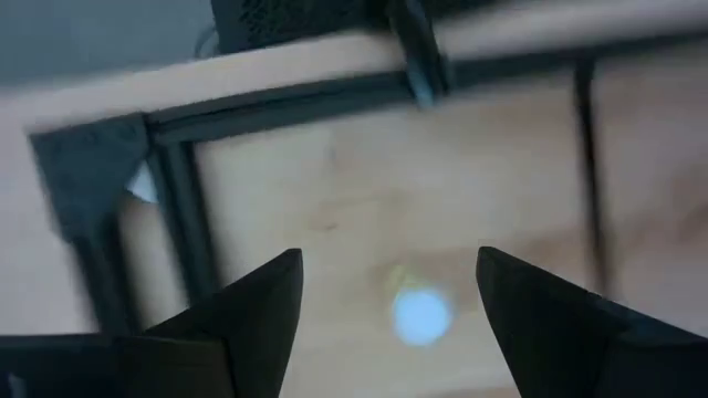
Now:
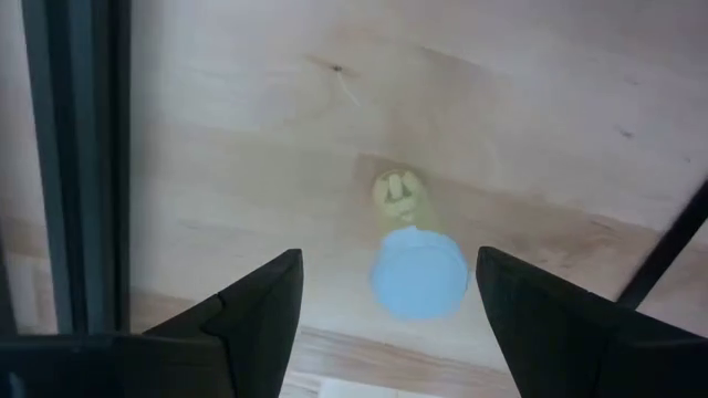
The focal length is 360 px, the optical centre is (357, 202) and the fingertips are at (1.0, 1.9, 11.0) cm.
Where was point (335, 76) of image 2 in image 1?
[331, 231]
